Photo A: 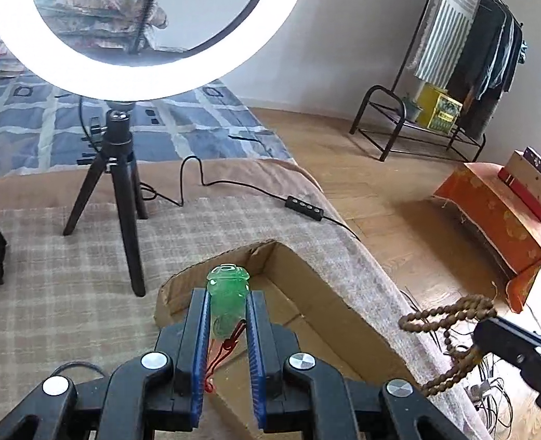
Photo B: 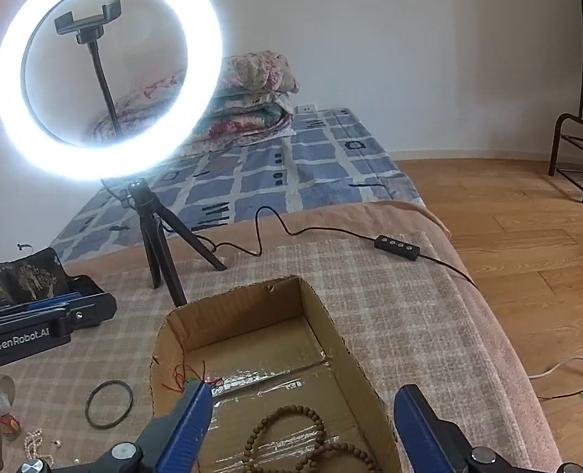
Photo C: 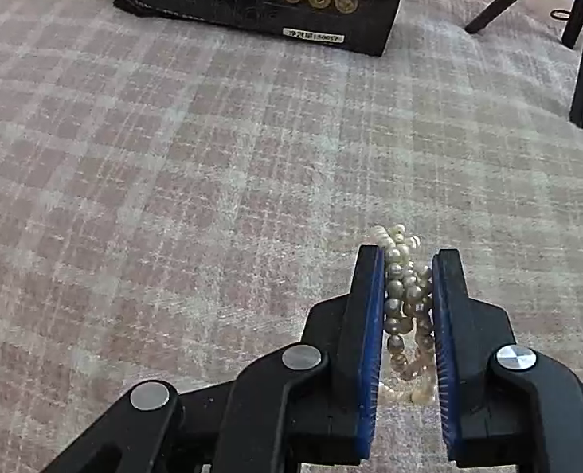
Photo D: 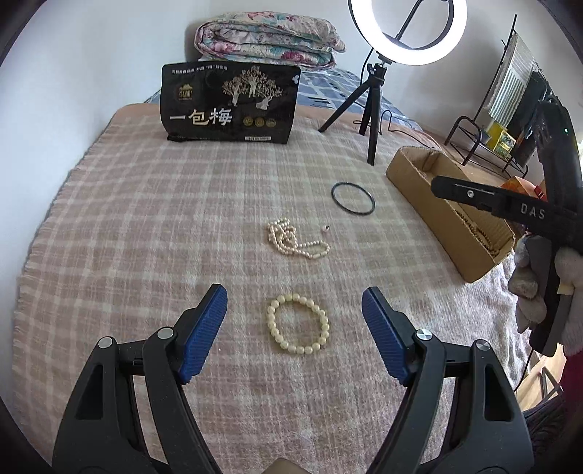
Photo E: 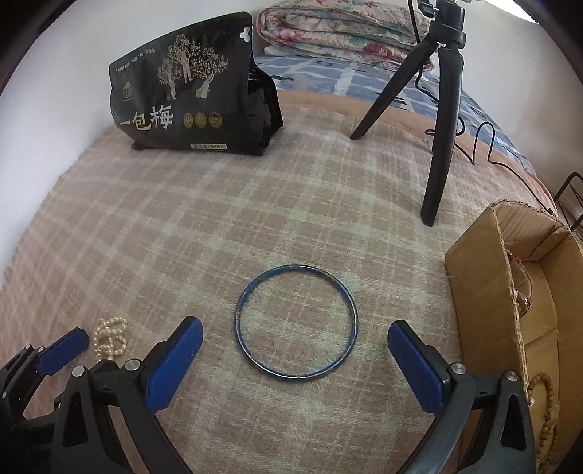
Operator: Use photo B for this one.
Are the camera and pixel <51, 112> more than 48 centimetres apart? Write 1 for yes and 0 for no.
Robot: 1
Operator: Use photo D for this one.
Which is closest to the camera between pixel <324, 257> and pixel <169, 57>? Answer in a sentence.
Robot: Weighing pixel <324, 257> against pixel <169, 57> for camera distance, the nearer is pixel <324, 257>.
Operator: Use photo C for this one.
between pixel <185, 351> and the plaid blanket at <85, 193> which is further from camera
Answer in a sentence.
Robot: For pixel <185, 351> versus the plaid blanket at <85, 193>, the deeper object is the plaid blanket at <85, 193>.
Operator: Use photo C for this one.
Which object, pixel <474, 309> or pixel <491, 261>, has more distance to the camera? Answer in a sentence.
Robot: Of the pair pixel <474, 309> and pixel <491, 261>, the one farther out is pixel <491, 261>.
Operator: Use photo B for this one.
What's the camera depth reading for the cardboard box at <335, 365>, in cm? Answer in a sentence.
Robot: Measured from the camera, the cardboard box at <335, 365> is 31.0 centimetres away.
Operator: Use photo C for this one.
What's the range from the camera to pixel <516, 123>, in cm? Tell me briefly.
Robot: Measured from the camera, pixel <516, 123> is 32.2 centimetres away.
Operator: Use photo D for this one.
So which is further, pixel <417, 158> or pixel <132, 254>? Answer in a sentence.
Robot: Of pixel <417, 158> and pixel <132, 254>, the one farther from the camera is pixel <417, 158>.
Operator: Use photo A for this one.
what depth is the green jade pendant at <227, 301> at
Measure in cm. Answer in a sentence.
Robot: The green jade pendant at <227, 301> lies at roughly 11.9 centimetres from the camera.
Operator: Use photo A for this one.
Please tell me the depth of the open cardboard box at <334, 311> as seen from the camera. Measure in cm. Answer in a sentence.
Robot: In camera coordinates, the open cardboard box at <334, 311> has a depth of 35.5 centimetres.
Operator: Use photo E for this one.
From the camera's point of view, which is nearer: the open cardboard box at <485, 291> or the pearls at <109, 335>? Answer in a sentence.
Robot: Measured from the camera, the closer of the open cardboard box at <485, 291> and the pearls at <109, 335> is the open cardboard box.
